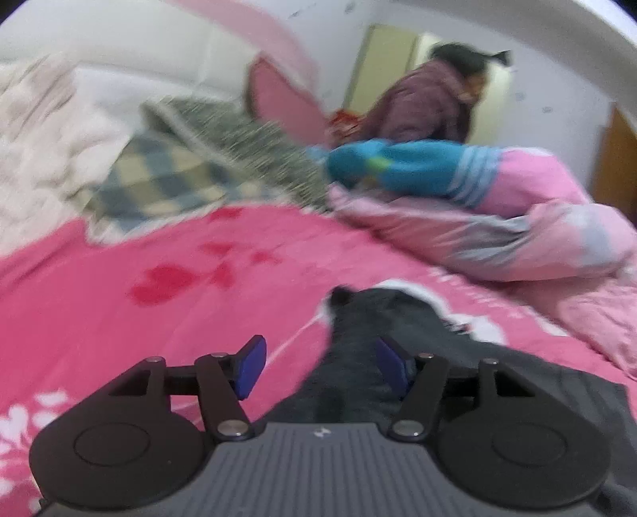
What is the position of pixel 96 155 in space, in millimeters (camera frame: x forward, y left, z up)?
(298, 307, 159)

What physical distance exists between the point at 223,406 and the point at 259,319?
0.573 ft

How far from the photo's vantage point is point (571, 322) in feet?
1.46

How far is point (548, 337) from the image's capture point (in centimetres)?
39.4

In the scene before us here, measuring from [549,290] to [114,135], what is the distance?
0.86m

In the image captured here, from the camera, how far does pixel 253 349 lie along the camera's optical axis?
0.384 feet

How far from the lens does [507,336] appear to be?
1.145 feet

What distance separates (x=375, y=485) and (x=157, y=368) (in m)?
0.07

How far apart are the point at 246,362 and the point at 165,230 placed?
0.28 meters

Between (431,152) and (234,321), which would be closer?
(234,321)

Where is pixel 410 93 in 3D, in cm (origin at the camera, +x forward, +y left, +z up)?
(72.4, -26.5, 51.6)

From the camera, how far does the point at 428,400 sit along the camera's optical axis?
6.9 cm

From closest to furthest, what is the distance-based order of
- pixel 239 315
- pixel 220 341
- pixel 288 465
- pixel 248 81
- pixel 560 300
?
pixel 288 465, pixel 220 341, pixel 239 315, pixel 560 300, pixel 248 81

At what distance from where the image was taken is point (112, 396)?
0.221 feet

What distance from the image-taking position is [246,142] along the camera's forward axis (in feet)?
1.87

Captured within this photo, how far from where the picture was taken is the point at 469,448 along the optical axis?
0.164ft

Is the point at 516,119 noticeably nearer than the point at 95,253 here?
No

